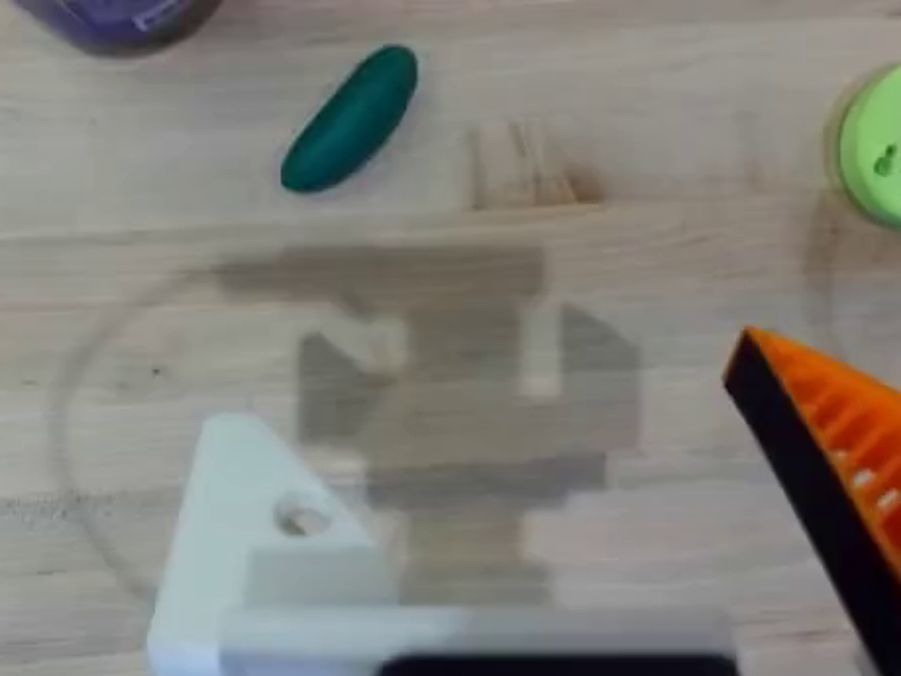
| width (the dark green vegetable @ [354, 118]) | 3.7 cm. |
| est. length of the dark green vegetable @ [354, 118] | 9.7 cm. |
| the dark green vegetable @ [354, 118] depth value | 37.3 cm. |
